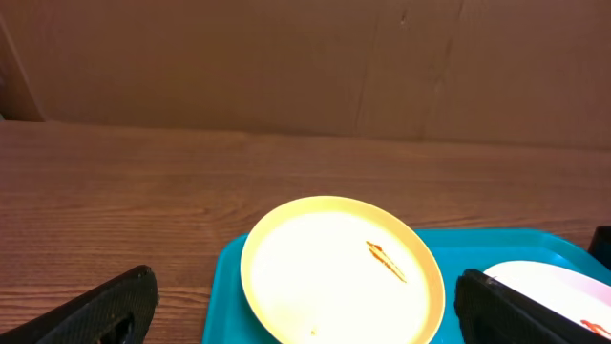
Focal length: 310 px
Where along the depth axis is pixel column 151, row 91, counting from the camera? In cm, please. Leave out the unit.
56.1
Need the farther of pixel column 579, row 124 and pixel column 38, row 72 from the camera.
pixel column 579, row 124
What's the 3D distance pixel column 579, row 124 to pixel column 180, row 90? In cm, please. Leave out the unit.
81.8
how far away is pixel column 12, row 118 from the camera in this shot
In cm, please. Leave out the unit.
57.6
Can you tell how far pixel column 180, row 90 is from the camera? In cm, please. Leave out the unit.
56.2
